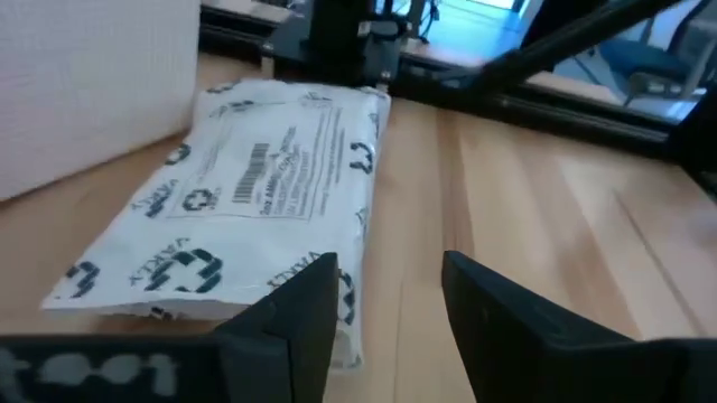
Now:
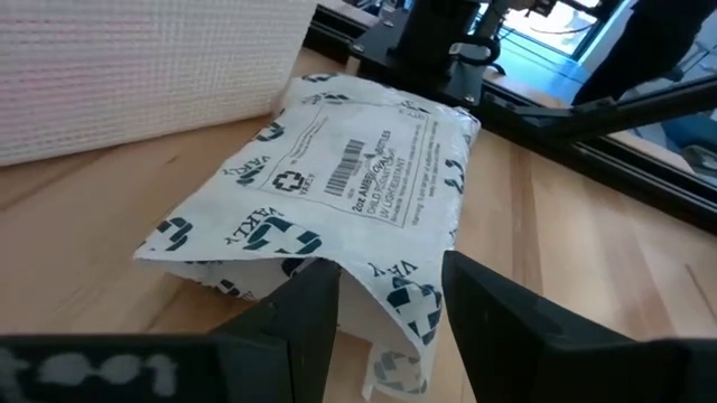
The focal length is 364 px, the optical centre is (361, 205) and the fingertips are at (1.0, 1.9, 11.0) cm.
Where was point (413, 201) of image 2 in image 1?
[319, 192]
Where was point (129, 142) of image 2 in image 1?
[37, 189]
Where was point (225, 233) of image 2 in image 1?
[130, 272]
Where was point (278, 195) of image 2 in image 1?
[187, 217]
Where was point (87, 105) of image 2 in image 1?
out of view
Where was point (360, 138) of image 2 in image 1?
[264, 140]
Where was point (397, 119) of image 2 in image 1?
[301, 113]
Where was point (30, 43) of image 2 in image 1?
out of view
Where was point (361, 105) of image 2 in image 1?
[265, 107]
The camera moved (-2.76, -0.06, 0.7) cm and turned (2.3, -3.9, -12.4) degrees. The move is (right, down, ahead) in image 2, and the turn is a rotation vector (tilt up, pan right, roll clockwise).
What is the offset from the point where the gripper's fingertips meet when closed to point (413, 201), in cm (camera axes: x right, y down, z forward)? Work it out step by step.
In image 1: (319, 192)
Lens distortion: small
Without the rotation = (319, 192) rotated by (-2.3, 3.9, 12.4) degrees = (346, 201)
Disparity in x = 346 - 413 = -67 px
Pixels from centre = 346 - 361 = -15 px
Depth = (focal length * move right - pixels from centre * move ahead) / disparity = (364 * (-2.76) - (-15) * 0.7) / (-67) = (-1004.64 - (-10.5)) / (-67) = -994.14 / (-67) = 14.8 cm
Right of the camera = (x - centre x) * depth / focal length = (413 - 361) * 14.8 / 364 = 2.1 cm
Down from the camera = (y - centre y) * depth / focal length = (201 - 205) * 14.8 / 364 = -0.2 cm
From the fingertips = (right, down, depth) - fingertips = (2.1, -0.2, 14.8) - (1.0, 1.9, 11.0) = (1.1, -2.1, 3.8) cm
Between the fingers? no
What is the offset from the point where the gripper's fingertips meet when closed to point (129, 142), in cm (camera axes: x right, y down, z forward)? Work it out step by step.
In image 1: (37, 189)
Lens distortion: small
Without the rotation = (37, 189) rotated by (-2.3, 3.9, 12.4) degrees = (89, 141)
Disparity in x = 89 - 129 = -40 px
Pixels from centre = 89 - 361 = -272 px
Depth = (focal length * move right - pixels from centre * move ahead) / disparity = (364 * (-2.76) - (-272) * 0.7) / (-40) = (-1004.64 - (-190.4)) / (-40) = -814.24 / (-40) = 20.4 cm
Right of the camera = (x - centre x) * depth / focal length = (129 - 361) * 20.4 / 364 = -13.0 cm
Down from the camera = (y - centre y) * depth / focal length = (142 - 205) * 20.4 / 364 = -3.5 cm
From the fingertips = (right, down, depth) - fingertips = (-13.0, -3.5, 20.4) - (1.0, 1.9, 11.0) = (-14.0, -5.4, 9.4) cm
Between the fingers? no
